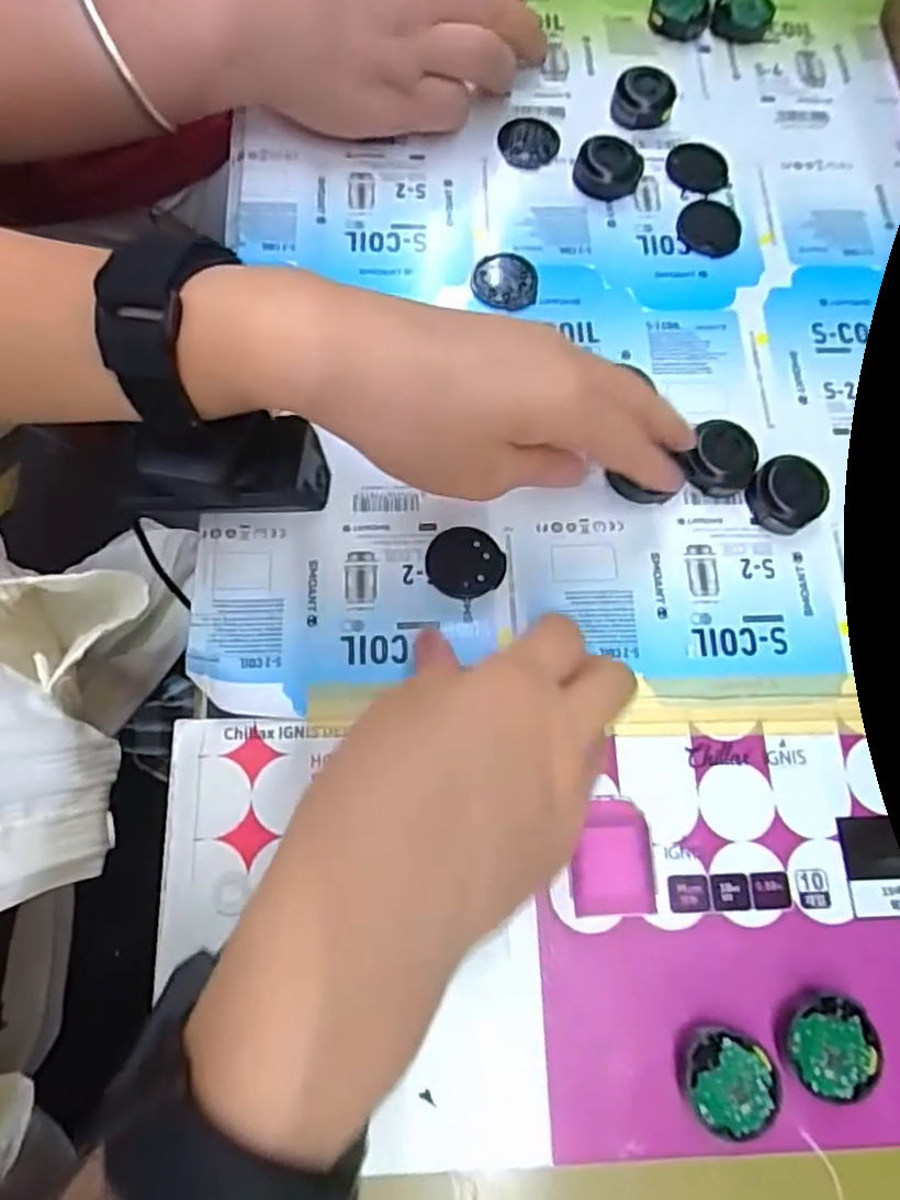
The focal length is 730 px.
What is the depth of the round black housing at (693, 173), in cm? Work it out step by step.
Endpoints: (665, 170), (728, 170)
Actual size ~ 3.1 cm
Size in pixels = 728 - 665 = 63 px
Distance from the camera = focal length * actual size / size in pixels = 730 * 3.1 / 63 = 35.9 cm
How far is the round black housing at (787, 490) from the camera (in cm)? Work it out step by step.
Endpoints: (745, 495), (830, 495)
Actual size ~ 3.5 cm
Size in pixels = 830 - 745 = 85 px
Distance from the camera = focal length * actual size / size in pixels = 730 * 3.5 / 85 = 30.1 cm
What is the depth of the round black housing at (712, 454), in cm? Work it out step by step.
Endpoints: (676, 458), (758, 458)
Actual size ~ 3.4 cm
Size in pixels = 758 - 676 = 82 px
Distance from the camera = focal length * actual size / size in pixels = 730 * 3.4 / 82 = 30.3 cm
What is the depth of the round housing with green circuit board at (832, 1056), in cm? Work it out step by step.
Endpoints: (832, 995), (832, 1103)
Actual size ~ 3.5 cm
Size in pixels = 1103 - 995 = 108 px
Distance from the camera = focal length * actual size / size in pixels = 730 * 3.5 / 108 = 23.7 cm
